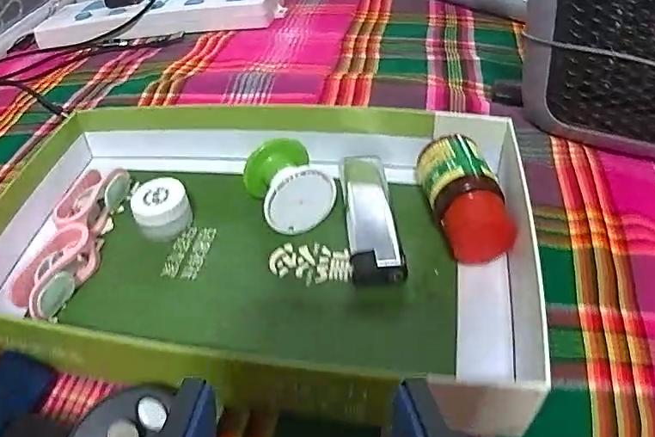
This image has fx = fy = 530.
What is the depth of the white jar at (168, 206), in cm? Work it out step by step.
Actual size ~ 2.7 cm
Edges: (134, 219), (188, 199)
Size in the image = sqrt((188 - 134)**2 + (219 - 199)**2) = 58 px
Depth = focal length * actual size / size in the image = 530 * 2.7 / 58 = 24.7 cm
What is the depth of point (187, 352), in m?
0.159
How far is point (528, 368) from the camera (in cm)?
16.2
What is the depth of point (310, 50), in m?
0.391
